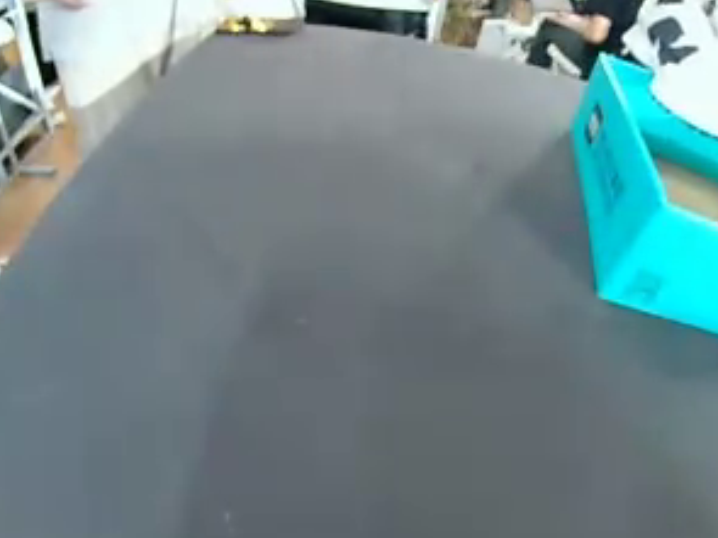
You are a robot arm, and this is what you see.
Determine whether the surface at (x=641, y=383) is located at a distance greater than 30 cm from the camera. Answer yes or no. Yes
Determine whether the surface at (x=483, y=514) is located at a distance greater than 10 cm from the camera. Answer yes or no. Yes
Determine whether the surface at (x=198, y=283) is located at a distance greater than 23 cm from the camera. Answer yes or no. Yes
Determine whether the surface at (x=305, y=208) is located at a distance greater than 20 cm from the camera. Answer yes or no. Yes
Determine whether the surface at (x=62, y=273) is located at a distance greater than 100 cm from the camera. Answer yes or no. No
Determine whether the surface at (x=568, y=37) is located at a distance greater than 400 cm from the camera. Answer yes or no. No
